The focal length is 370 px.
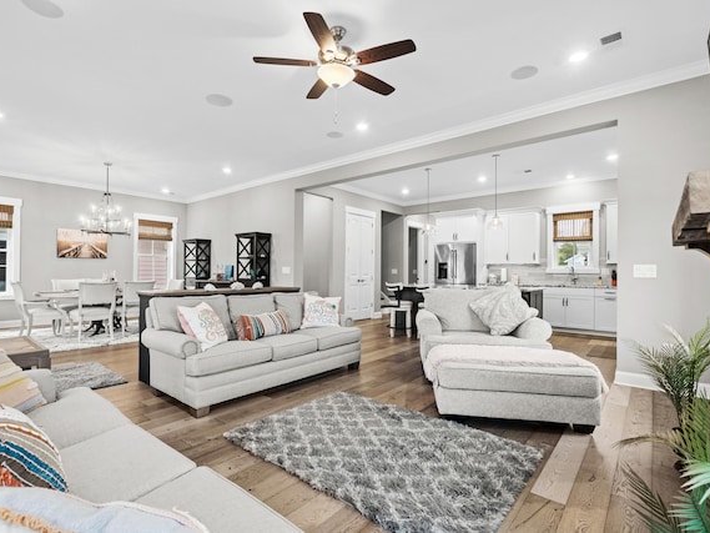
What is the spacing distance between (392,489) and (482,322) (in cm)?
250

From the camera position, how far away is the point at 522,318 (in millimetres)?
3804

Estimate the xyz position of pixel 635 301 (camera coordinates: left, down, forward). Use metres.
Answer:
(-2.65, 0.33, 3.60)

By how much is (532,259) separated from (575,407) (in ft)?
17.5

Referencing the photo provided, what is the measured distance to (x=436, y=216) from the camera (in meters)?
8.76

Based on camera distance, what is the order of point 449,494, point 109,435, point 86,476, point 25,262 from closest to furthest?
1. point 86,476
2. point 109,435
3. point 449,494
4. point 25,262

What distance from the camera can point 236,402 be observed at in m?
3.10

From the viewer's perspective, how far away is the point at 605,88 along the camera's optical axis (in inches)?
145

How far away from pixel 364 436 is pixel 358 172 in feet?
13.6

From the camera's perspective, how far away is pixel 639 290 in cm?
358

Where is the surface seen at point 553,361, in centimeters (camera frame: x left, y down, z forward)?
(-140, 67, 267)

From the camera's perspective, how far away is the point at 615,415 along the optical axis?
2973mm

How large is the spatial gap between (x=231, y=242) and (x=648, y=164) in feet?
23.2

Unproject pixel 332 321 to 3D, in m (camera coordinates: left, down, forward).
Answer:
(0.27, 0.63, 4.24)

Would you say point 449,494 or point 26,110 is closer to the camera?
point 449,494

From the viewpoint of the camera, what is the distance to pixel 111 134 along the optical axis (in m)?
4.80

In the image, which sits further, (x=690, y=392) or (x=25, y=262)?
(x=25, y=262)

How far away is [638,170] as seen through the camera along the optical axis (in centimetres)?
359

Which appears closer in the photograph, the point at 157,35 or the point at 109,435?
the point at 109,435

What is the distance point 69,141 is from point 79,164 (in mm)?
1233

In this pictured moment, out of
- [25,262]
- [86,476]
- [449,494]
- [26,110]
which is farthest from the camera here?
[25,262]

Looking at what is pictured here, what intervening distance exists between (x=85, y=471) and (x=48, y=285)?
762 centimetres

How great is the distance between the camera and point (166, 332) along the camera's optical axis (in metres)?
3.17
